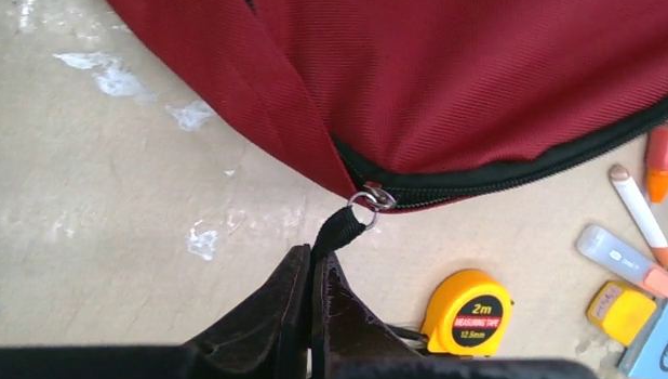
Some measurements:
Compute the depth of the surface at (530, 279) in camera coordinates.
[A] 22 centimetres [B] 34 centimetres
B
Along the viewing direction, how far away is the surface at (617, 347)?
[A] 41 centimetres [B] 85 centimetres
A
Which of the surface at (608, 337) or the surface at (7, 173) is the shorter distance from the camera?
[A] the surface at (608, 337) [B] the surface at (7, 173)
B
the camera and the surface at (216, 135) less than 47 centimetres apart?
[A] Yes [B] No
A
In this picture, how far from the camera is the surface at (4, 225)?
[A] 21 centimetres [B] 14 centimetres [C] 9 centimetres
A
